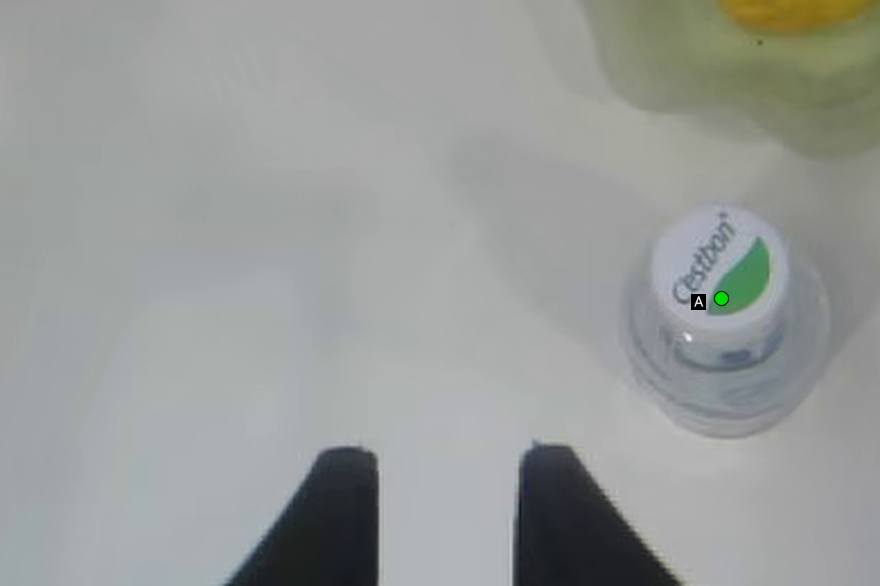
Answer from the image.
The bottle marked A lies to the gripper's right.
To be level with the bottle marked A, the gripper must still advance 13.5 centimeters.
